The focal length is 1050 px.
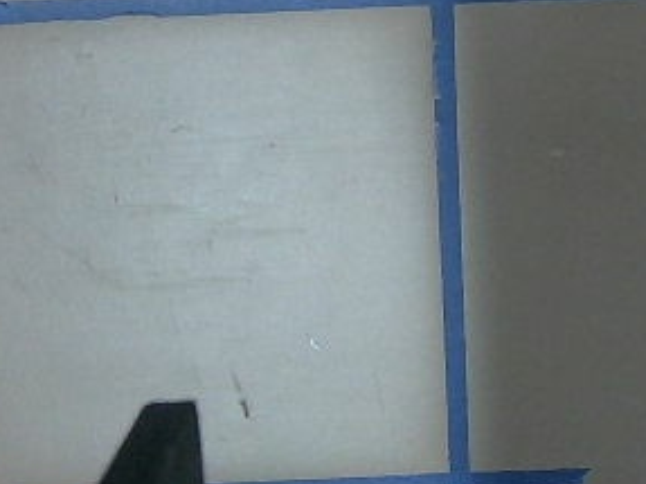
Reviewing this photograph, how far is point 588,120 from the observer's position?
0.46 m

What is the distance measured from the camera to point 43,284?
1.660 feet

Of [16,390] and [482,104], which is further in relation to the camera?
[16,390]

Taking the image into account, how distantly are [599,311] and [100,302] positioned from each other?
0.763 ft

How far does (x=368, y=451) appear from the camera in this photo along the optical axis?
20.43 inches

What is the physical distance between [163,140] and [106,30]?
5.3 cm

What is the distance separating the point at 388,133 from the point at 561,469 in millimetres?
187

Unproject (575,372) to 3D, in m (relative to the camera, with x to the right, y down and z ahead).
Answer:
(0.119, 0.062, 0.495)

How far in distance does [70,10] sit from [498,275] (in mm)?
223

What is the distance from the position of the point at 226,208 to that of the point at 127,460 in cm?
35.8

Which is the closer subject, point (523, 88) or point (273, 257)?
point (523, 88)

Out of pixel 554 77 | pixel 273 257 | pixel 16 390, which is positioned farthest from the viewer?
pixel 16 390

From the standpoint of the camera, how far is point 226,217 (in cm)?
48.6

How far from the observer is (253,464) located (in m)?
0.53

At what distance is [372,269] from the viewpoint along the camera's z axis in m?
0.49

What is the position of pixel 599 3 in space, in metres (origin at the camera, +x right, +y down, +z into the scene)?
(0.119, -0.103, 0.438)

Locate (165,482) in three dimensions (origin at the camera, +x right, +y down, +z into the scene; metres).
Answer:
(-0.019, 0.029, 0.131)

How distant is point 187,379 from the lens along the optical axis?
1.690 feet

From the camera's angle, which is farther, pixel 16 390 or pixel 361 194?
pixel 16 390

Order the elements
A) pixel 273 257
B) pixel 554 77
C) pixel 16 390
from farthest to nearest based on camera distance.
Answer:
pixel 16 390, pixel 273 257, pixel 554 77

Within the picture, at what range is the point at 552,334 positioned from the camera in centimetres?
49.0

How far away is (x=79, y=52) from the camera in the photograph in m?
0.47

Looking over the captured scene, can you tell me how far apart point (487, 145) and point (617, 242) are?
0.249 feet
